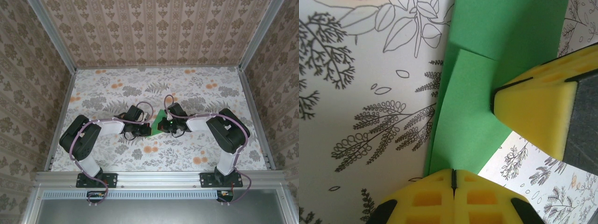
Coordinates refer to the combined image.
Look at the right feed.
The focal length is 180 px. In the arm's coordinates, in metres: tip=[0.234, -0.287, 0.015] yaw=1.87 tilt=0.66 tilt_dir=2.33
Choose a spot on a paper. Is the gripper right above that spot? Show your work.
Paper: pixel (471, 107)
Going straight down, the gripper lands at: (450, 176)
Error right in the image ≈ 0.012 m
Error up in the image ≈ 0.036 m
Image right, in the arm's axes = (cos(yaw), sin(yaw)) = (cos(1.87), sin(1.87)) = (-0.295, 0.956)
Image up, in the arm's axes = (-sin(yaw), cos(yaw)) = (-0.956, -0.295)
Move = error right × image right + error up × image up = 0.012 × (-0.295, 0.956) + 0.036 × (-0.956, -0.295) = (-0.038, 0.001) m
Target = tip + move = (0.234, -0.287) + (-0.038, 0.001) = (0.196, -0.286) m
Length of the move = √((-0.038)² + 0.001²) = 0.038 m
Lined up (within 0.02 m)? 0.038 ≥ 0.02, so no
